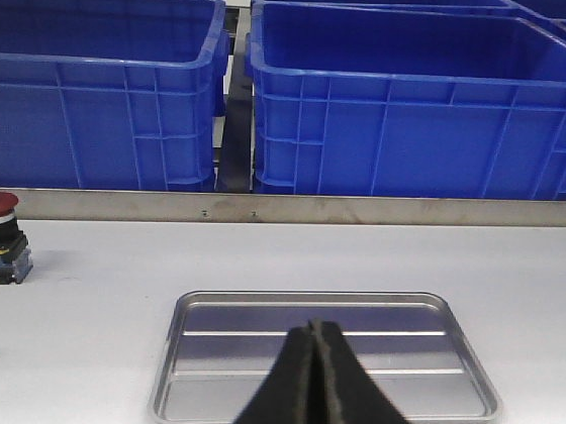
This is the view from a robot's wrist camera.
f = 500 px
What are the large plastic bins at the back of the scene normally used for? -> They are normally used for storing or carrying items.
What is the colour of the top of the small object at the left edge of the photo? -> The top of that object is red.
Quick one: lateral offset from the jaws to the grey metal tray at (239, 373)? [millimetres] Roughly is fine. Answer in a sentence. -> In the left-right direction, the grey metal tray at (239, 373) is displaced from the claw by 53mm to the left.
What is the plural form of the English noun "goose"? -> The plural form of "goose" is "geese".
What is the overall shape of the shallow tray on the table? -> Rectangular with rounded corners
